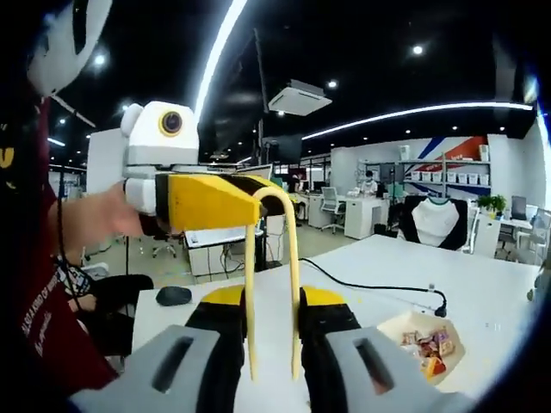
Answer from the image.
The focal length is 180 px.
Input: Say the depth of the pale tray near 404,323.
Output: 24.0 centimeters
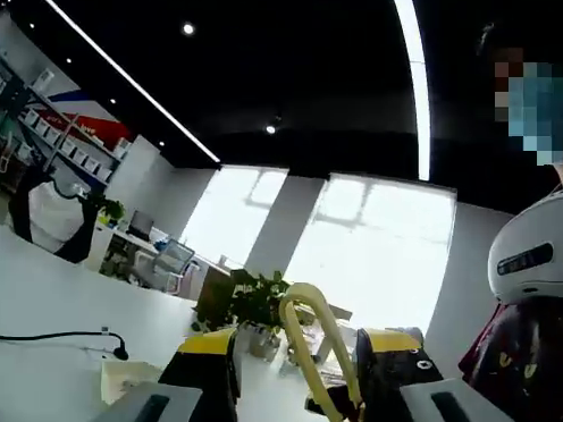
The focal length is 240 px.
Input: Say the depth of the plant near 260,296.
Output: 91.6 centimeters
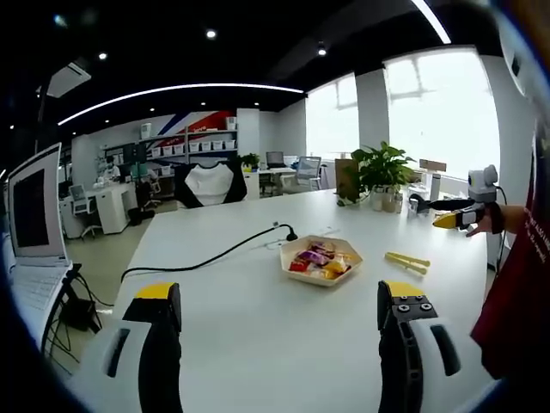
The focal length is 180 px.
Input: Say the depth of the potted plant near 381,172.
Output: 81.9 centimeters
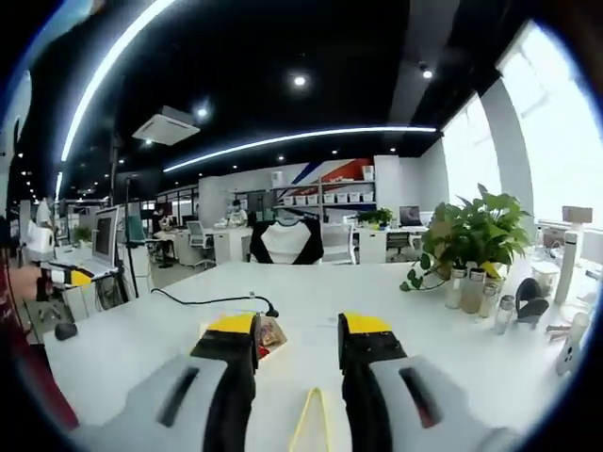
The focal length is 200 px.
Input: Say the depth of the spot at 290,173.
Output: 536.9 centimeters
